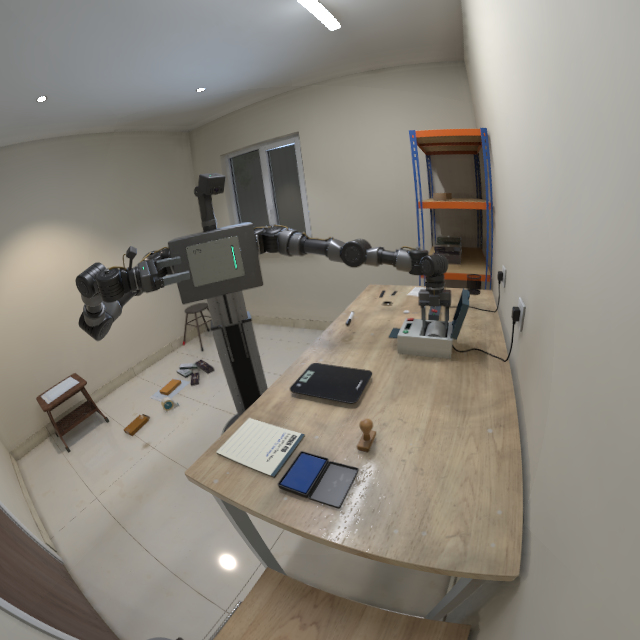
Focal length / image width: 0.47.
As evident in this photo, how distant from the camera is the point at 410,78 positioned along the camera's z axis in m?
1.912

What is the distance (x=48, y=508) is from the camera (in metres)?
1.152

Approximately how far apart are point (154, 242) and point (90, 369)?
5.118 ft

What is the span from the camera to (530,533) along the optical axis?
0.347 meters

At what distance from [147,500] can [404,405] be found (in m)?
1.672

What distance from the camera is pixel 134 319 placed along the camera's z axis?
281.5 centimetres

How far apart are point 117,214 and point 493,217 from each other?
3308 mm

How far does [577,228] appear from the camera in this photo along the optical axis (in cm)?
34.7

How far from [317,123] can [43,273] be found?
2.918 meters

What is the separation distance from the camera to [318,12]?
1.024 metres

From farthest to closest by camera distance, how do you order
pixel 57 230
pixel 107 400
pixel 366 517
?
1. pixel 107 400
2. pixel 57 230
3. pixel 366 517

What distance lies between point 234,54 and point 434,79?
163.4 centimetres

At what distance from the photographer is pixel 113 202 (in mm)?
2397

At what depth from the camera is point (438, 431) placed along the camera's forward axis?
662 millimetres

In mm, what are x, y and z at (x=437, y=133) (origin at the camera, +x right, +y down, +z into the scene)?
(653, -1036, 1347)

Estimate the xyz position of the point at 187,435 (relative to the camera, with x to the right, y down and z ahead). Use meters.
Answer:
(-0.982, 0.856, 1.952)

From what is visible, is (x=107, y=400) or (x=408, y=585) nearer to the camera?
(x=408, y=585)

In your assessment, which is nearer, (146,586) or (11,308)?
(146,586)

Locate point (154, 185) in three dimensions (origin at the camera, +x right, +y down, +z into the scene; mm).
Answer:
(-1894, -1539, 2815)

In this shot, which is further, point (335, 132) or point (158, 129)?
point (158, 129)

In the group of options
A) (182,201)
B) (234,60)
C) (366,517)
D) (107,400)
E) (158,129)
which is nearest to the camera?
(366,517)

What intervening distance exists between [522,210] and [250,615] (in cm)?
137.0

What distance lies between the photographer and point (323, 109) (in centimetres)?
235.7
